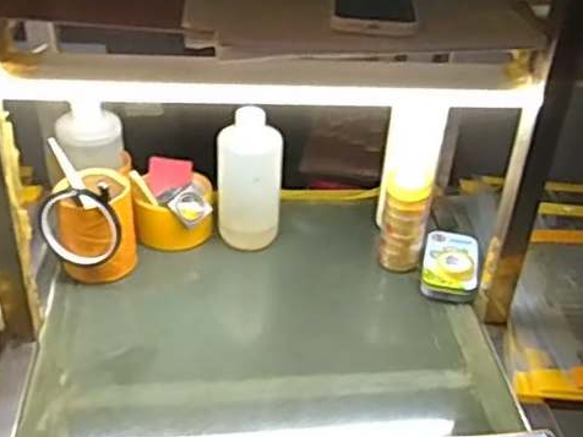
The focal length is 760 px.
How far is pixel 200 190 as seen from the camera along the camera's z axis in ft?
3.09

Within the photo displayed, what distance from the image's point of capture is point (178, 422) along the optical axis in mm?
712

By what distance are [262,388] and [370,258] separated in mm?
270

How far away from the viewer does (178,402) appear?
2.391ft

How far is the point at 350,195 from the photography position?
1030mm

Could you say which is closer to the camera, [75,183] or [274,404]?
[274,404]

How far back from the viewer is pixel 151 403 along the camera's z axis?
2.377 feet

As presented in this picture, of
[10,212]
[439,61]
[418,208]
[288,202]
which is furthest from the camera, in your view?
[288,202]

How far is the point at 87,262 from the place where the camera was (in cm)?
83.8

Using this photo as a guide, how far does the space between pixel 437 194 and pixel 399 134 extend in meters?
0.21

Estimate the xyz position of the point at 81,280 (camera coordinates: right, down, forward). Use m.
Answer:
(-0.233, 0.070, 0.853)

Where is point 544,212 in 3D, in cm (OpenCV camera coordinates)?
(36.3, -0.9, 108.8)

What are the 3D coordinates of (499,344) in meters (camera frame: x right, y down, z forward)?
(0.229, 0.139, 0.831)

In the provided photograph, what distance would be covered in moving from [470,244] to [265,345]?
30.2 centimetres

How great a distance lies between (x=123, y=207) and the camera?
0.87m

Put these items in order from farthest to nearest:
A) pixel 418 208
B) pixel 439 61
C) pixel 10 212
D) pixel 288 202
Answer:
pixel 288 202 → pixel 418 208 → pixel 439 61 → pixel 10 212

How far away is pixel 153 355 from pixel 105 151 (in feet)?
0.83

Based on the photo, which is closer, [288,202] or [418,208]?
[418,208]

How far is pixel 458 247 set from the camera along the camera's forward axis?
0.93 meters

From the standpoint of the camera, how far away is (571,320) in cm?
86.8

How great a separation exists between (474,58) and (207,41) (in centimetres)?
26.6

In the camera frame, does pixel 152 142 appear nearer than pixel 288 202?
Yes

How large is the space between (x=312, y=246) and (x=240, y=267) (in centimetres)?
9.6
